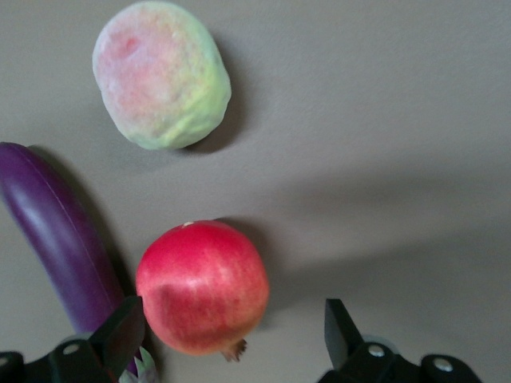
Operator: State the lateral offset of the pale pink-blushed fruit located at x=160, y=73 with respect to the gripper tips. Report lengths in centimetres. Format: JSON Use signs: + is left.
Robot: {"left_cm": 3.6}
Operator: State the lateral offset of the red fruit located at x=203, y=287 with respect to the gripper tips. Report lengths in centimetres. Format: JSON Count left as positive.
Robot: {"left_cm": 1.6}
